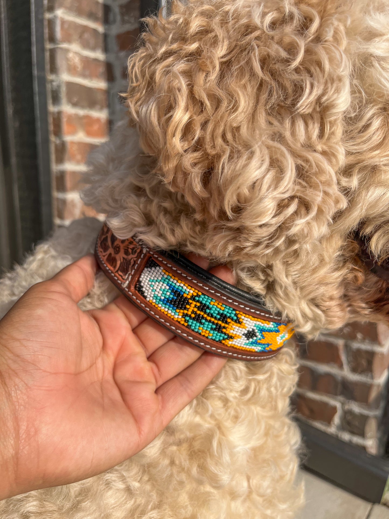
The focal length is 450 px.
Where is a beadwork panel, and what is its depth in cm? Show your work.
Position in the image: (208, 313)
Opposite edges: (138, 281), (280, 346)
Span in pixels = √((280 - 138)² + (346 - 281)²) = 156 px
Real span ≈ 10.0 cm
Depth = focal length × real span / span in pixels = 450 × 10.0 / 156 = 28.8 cm
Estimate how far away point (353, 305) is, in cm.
31.6
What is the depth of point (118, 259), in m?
0.31
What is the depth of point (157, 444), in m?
0.30
